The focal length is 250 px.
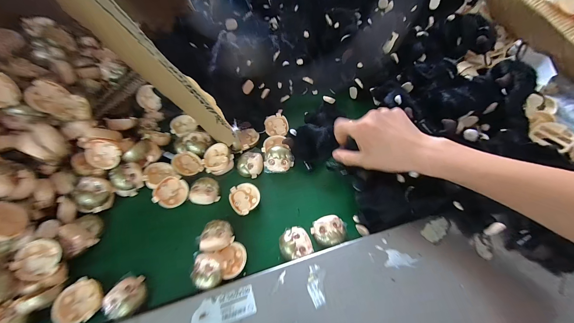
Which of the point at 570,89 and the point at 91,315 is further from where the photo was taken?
the point at 570,89

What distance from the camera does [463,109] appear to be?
1.371ft

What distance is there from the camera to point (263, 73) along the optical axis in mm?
505

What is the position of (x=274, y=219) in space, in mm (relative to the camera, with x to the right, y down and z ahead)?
(-20, 93, 402)

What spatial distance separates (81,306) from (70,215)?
13.3 cm

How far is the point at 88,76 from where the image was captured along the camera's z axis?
0.440 m

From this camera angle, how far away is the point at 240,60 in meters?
0.467

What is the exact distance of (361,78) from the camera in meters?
0.519

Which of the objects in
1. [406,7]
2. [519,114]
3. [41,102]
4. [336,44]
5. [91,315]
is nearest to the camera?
[91,315]

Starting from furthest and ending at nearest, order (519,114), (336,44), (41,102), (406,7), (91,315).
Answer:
1. (406,7)
2. (336,44)
3. (519,114)
4. (41,102)
5. (91,315)

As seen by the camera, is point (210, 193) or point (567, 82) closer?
point (210, 193)

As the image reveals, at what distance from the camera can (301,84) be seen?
553 mm

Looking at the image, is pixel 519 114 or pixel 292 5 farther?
pixel 292 5

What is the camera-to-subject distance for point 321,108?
49.6 centimetres

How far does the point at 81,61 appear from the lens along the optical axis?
442 mm

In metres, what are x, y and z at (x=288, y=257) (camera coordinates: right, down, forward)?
(0.002, 0.136, 0.354)

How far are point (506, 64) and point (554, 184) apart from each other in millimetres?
264

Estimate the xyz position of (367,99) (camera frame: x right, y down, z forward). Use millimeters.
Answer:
(170, -130, 526)

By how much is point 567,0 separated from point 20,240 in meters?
0.912

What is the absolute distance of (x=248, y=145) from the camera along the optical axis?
457 mm

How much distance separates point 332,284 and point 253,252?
122 mm

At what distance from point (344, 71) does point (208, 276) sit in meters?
0.475

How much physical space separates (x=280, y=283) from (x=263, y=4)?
0.614 meters
